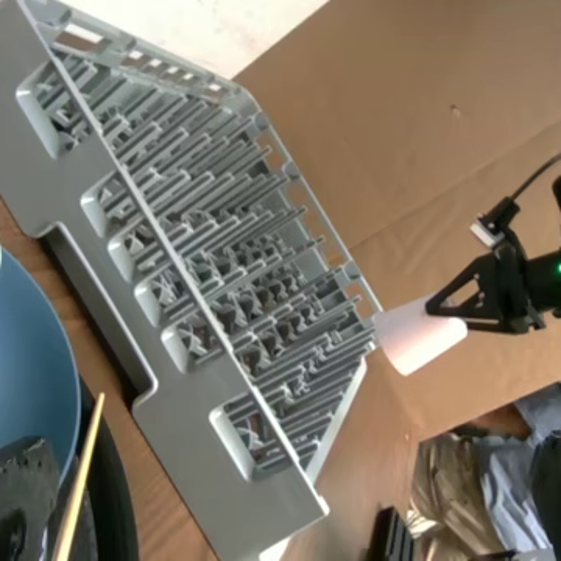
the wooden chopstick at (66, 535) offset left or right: 12.9 cm left
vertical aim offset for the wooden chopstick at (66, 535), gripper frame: 18.1 cm down
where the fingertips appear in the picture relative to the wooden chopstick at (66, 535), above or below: above
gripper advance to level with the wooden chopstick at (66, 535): 11.9 cm
